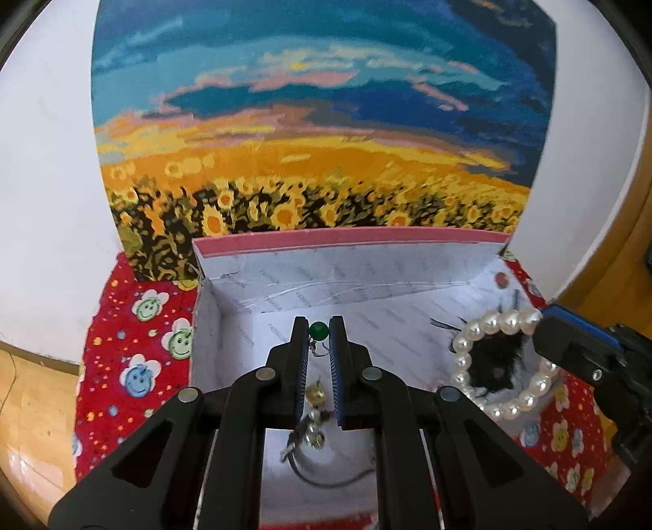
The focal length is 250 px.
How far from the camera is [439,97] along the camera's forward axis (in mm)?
167

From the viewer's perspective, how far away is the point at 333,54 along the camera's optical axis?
0.451 ft

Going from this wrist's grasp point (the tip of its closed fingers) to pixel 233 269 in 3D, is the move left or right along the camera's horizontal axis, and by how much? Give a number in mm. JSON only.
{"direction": "left", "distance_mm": 60}

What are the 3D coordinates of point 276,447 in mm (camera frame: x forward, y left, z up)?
(137, 29, -128)

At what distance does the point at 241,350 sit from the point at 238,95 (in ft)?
0.64

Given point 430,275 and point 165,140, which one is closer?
point 165,140

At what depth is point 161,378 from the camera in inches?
6.25

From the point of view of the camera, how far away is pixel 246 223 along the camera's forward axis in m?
0.21

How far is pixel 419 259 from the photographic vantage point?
0.684ft

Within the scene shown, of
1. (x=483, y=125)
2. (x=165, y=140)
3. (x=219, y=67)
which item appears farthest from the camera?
(x=483, y=125)

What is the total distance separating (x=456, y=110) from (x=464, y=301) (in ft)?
0.66

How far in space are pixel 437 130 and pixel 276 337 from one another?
23.2cm

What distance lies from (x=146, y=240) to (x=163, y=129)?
10.6 cm

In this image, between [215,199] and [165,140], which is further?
[215,199]

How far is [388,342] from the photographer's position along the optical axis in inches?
8.07

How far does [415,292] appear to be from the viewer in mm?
247

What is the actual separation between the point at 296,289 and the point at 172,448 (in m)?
0.17

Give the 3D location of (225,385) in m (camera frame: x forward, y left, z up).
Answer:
(0.165, 0.070, -0.094)

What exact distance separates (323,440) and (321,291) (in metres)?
0.12

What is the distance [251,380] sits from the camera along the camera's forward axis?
0.250 feet

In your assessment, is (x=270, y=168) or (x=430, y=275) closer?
(x=270, y=168)

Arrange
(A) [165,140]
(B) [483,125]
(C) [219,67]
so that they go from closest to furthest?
(C) [219,67]
(A) [165,140]
(B) [483,125]

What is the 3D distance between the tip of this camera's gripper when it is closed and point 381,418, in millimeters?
74

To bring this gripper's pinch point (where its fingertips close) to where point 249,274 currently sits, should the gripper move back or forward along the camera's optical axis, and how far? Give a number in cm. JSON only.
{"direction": "forward", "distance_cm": 5.0}

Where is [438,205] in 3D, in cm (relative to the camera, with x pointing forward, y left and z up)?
(24.0, -12.7, 5.9)

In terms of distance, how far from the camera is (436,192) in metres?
0.23

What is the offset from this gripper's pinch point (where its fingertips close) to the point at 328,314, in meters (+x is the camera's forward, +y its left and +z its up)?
(0.092, -0.010, -0.013)
